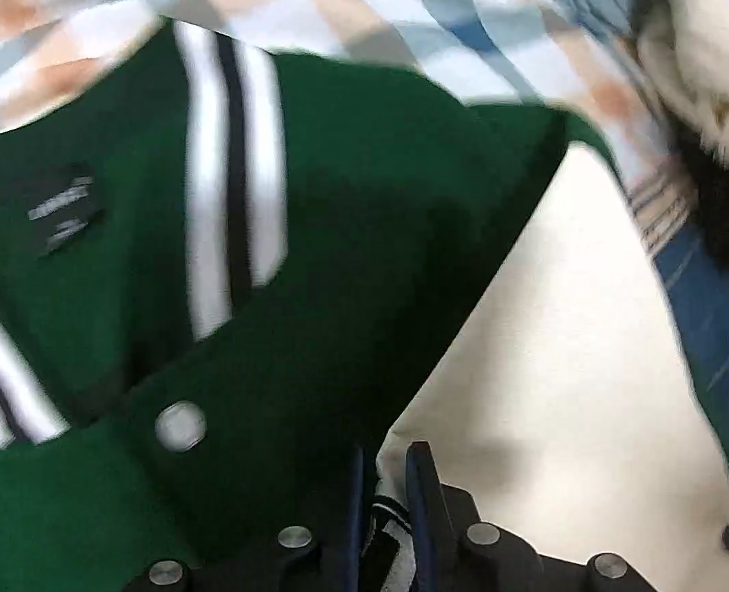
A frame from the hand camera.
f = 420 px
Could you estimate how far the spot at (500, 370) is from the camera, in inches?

around 5.2in

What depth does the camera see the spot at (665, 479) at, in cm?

around 14.4cm

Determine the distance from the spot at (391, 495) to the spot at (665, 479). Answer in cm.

around 14.1cm

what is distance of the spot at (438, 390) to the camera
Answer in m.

around 0.128m

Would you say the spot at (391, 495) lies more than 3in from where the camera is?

yes

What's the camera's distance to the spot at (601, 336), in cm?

around 14.1cm

